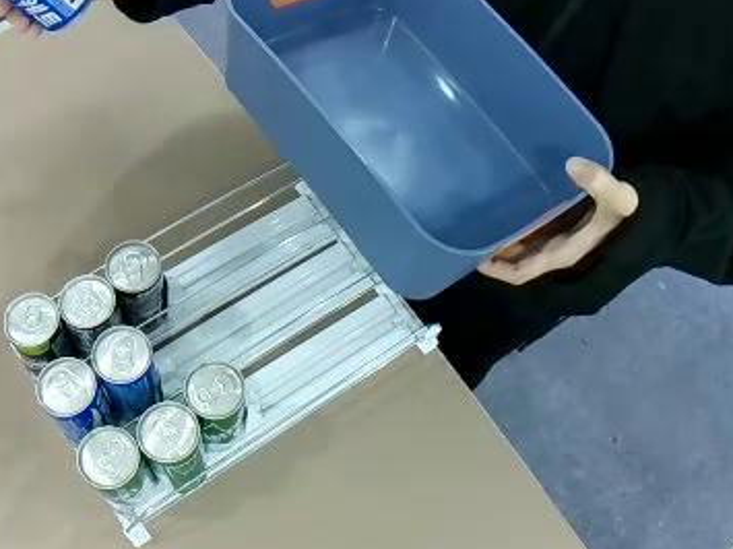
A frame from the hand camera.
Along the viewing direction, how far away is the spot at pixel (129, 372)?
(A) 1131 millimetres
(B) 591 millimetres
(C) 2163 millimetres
(B) 591 millimetres
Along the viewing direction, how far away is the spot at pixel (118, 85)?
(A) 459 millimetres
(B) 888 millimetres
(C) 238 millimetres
(B) 888 millimetres
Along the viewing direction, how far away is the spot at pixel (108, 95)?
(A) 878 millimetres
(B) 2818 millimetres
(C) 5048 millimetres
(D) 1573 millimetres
(A) 878 millimetres
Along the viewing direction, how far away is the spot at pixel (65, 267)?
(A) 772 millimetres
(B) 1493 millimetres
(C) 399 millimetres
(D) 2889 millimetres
(A) 772 millimetres
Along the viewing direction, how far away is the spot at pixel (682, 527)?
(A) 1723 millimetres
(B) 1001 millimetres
(A) 1723 millimetres
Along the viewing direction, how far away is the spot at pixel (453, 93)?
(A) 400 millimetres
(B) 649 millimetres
(B) 649 millimetres
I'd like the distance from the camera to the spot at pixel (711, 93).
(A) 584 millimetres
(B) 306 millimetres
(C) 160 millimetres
(A) 584 millimetres
